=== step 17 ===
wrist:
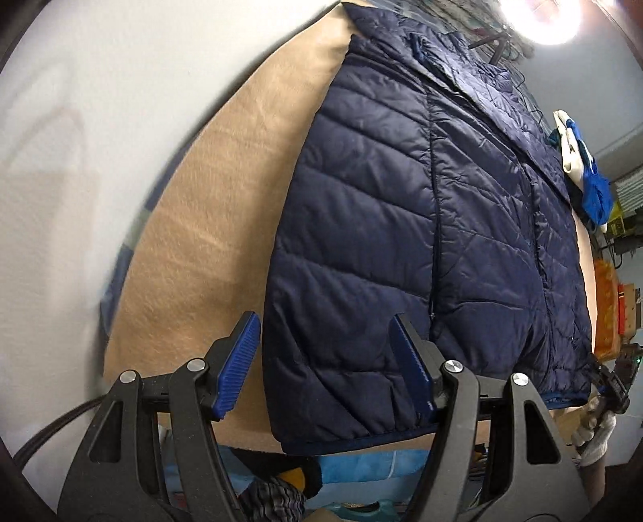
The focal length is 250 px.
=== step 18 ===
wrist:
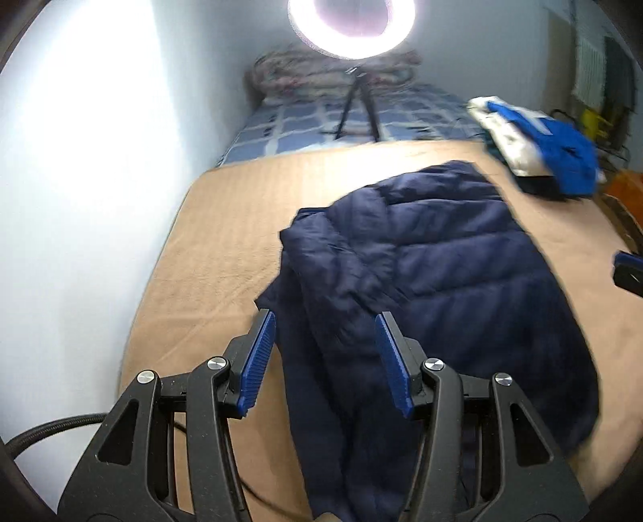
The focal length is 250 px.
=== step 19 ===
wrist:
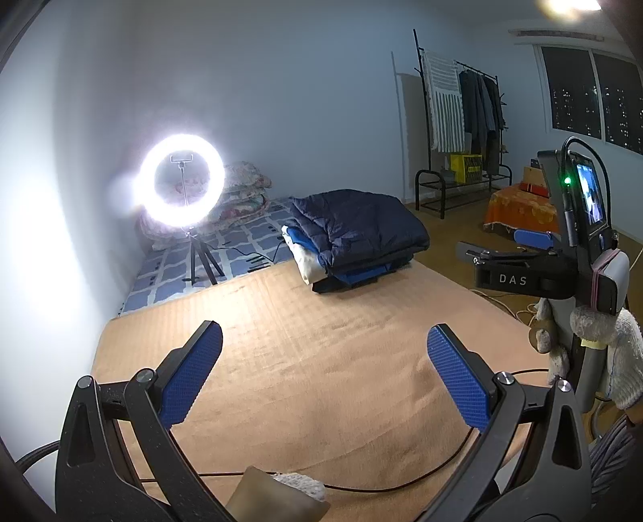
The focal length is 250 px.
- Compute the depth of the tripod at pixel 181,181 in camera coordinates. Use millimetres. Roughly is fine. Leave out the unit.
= 713
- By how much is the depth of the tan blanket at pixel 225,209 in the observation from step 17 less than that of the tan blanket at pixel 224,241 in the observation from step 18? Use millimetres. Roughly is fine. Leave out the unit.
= 191
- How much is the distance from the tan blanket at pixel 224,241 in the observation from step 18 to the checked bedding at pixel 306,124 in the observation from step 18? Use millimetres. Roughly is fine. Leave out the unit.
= 562
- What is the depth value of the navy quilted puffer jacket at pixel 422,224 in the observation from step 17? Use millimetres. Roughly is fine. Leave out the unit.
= 191
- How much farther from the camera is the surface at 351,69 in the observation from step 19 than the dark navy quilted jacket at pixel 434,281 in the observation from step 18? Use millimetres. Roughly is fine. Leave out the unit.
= 1436
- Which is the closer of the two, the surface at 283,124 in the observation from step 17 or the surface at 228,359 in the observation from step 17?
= surface at 228,359 in the observation from step 17
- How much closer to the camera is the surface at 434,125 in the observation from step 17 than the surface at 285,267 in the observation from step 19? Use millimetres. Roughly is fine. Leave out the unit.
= 571
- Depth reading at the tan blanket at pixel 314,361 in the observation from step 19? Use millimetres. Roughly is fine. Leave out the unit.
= 458
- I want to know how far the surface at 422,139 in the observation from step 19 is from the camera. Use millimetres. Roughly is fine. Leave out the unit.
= 2277
